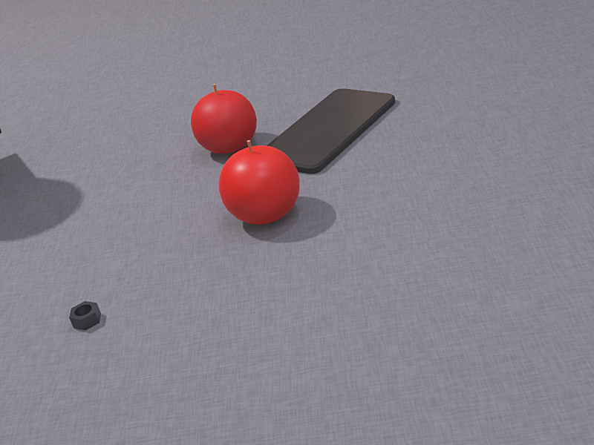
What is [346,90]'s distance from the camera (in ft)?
2.748

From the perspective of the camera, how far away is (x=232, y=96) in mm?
763

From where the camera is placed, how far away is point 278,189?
0.639 meters

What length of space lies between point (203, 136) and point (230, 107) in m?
0.037

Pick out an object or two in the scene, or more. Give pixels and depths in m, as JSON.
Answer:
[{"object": "phone", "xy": [331, 127], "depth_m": 0.775}]

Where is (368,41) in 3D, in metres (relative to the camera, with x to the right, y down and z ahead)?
(0.083, -0.208, 0.958)

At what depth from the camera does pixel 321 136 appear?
76.5 centimetres

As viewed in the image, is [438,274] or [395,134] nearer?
[438,274]

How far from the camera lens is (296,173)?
65.8cm

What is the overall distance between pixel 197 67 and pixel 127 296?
0.440 m

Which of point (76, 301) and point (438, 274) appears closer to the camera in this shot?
point (438, 274)

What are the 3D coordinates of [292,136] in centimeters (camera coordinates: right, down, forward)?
(-0.4, -8.0, 77.5)

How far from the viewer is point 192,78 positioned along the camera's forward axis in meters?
0.964

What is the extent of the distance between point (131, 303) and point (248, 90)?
36.3cm

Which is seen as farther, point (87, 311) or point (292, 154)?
point (292, 154)

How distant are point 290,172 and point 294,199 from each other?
22mm

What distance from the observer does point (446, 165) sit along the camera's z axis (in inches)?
27.43

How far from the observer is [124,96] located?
0.959 metres
